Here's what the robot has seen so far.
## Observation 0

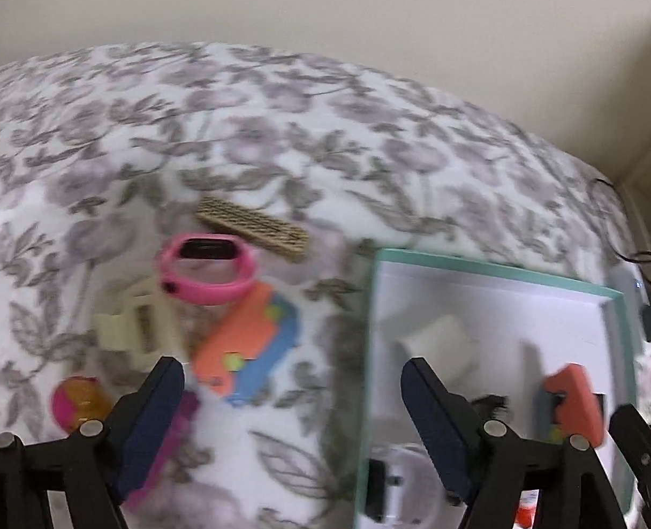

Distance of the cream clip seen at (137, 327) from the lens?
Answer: 0.168 m
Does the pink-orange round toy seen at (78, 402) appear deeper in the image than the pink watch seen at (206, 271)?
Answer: Nope
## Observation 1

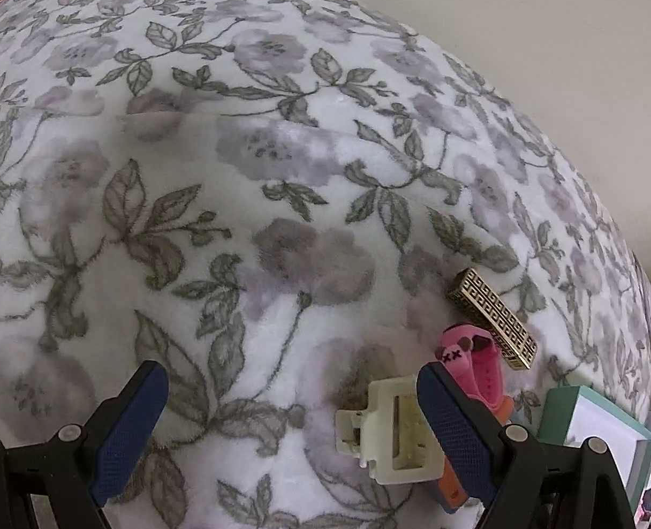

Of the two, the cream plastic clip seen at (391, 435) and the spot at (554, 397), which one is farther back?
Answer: The spot at (554, 397)
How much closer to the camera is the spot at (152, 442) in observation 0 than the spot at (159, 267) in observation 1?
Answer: 0.078 m
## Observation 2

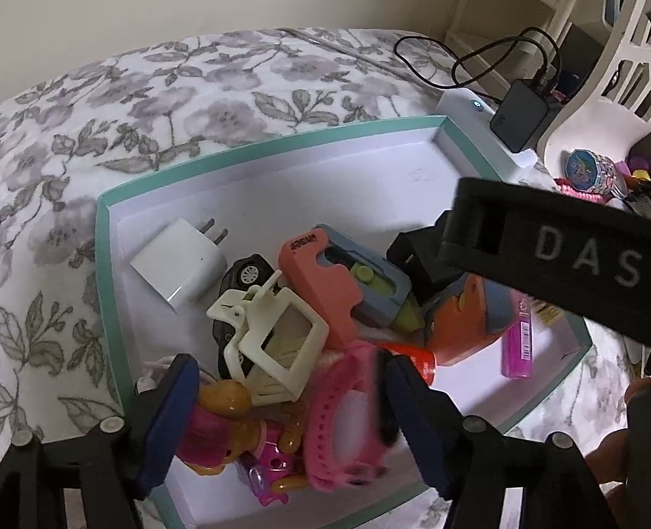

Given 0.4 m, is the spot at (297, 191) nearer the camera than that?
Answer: Yep
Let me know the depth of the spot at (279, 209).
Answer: 0.227 m
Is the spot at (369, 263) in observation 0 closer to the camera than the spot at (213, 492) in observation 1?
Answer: Nope
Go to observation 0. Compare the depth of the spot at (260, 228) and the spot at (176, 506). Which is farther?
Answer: The spot at (260, 228)
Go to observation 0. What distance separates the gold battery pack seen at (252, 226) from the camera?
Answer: 0.222 m
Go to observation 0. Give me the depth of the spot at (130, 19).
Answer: 0.339 m
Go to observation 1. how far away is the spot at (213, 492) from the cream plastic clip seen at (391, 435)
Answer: 0.089 m
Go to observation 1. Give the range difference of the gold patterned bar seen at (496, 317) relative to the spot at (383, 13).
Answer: -0.130 m
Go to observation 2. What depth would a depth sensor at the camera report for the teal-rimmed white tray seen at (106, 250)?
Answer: 0.173 m
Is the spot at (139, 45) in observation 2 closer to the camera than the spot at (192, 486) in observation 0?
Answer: Nope
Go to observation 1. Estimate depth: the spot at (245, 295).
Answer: 0.160 m
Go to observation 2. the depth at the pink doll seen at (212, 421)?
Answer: 0.109 m
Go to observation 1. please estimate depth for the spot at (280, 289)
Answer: 0.166 m
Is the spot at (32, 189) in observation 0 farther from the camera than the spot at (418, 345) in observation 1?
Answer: Yep
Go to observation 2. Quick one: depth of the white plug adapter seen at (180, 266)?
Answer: 0.168 m
